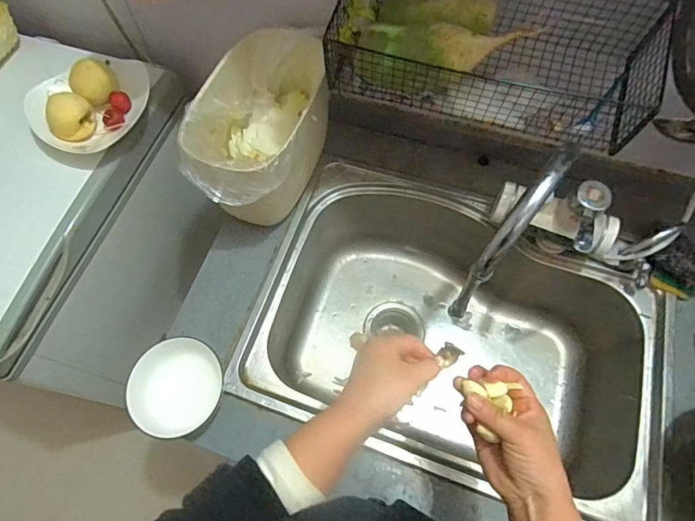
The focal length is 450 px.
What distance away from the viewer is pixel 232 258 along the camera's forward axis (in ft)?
2.361

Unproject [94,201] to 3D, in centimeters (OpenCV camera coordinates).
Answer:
(-40.0, -9.4, 68.3)

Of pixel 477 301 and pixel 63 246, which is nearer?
pixel 63 246

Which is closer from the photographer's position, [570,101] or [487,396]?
[487,396]

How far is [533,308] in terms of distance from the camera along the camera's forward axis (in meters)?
0.875

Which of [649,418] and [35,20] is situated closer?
[649,418]

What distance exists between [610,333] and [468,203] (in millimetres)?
318

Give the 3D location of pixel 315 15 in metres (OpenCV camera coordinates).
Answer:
(-0.050, -0.374, 0.666)

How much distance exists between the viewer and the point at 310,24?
2.172 feet

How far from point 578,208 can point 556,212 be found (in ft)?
0.108

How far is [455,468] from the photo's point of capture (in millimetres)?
605

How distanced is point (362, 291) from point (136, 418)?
1.537 ft

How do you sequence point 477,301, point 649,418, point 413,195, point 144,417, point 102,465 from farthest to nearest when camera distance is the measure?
point 102,465 → point 477,301 → point 413,195 → point 649,418 → point 144,417

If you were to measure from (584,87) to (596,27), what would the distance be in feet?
0.223

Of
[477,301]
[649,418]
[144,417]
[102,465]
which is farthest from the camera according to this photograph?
[102,465]

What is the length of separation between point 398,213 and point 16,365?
69.7 centimetres

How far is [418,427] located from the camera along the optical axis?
804 millimetres

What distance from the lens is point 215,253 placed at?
0.720 m

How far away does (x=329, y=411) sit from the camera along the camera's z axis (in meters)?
0.411

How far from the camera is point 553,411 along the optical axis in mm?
798

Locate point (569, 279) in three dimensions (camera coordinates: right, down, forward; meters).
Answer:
(0.391, 0.032, 0.842)

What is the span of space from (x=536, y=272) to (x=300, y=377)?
0.474 metres

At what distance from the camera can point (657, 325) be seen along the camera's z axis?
0.679 metres
